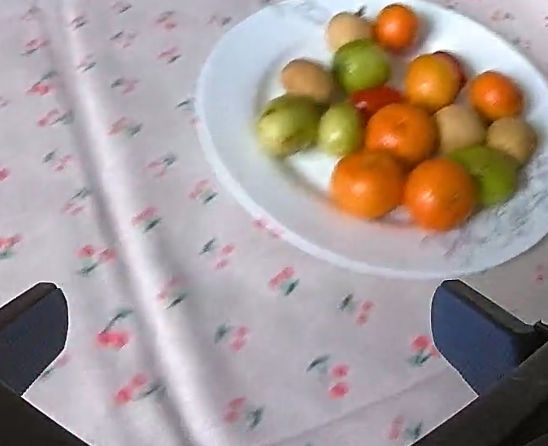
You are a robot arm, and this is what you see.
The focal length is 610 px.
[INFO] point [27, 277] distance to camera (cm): 25
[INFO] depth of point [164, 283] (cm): 25
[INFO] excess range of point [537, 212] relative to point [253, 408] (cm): 5
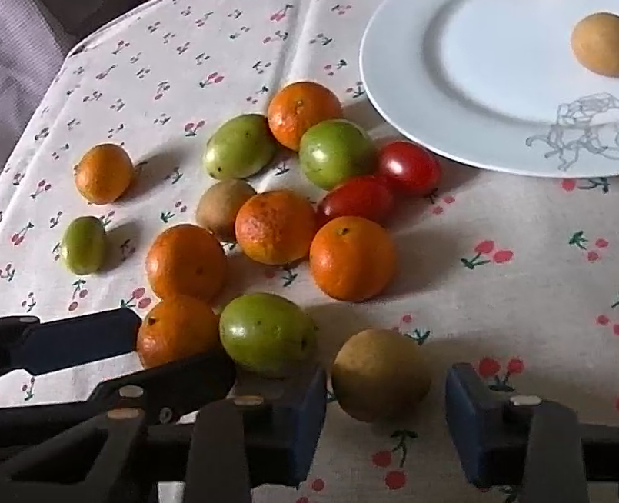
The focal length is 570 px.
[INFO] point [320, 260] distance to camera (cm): 19
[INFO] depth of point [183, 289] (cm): 21
